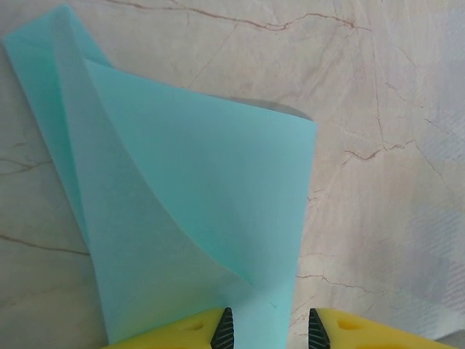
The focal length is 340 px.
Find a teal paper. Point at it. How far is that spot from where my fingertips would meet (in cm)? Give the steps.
Where the fingertips would meet: at (270, 325), depth: about 9.3 cm
Teal paper: at (186, 183), depth: about 8.0 cm
Forward = object depth - fingertip depth = 8.0 - 9.3 = -1.3 cm
Right of the fingertips: about -2.0 cm
Down from the fingertips: about -3.9 cm
Total distance = sqrt(forward^2 + right^2 + down^2) = sqrt((-1.3)^2 + (-2.0)^2 + (-3.9)^2) = 4.6 cm
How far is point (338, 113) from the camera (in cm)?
12.1
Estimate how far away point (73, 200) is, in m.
0.063
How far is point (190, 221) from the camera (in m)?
0.083
